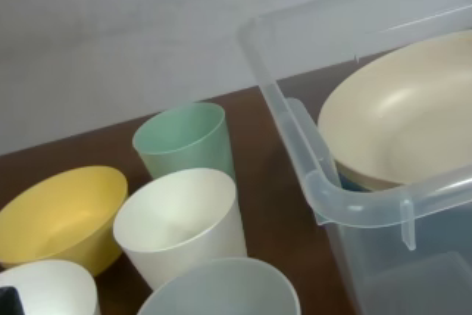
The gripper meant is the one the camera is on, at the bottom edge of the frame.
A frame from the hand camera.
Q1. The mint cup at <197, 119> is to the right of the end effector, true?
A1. no

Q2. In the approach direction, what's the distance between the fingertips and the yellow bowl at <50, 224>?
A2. 11.1 inches

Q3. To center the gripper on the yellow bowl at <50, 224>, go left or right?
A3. left

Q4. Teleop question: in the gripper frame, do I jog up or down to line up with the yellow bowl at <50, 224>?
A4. down

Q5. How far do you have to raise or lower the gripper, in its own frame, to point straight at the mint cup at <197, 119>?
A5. down 3.4 inches

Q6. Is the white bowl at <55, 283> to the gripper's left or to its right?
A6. left

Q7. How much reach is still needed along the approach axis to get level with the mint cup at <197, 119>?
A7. 11.6 inches

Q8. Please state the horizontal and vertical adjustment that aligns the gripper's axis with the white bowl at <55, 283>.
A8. left 5.5 inches and down 6.2 inches

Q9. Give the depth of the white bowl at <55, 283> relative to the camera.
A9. 12.8 inches

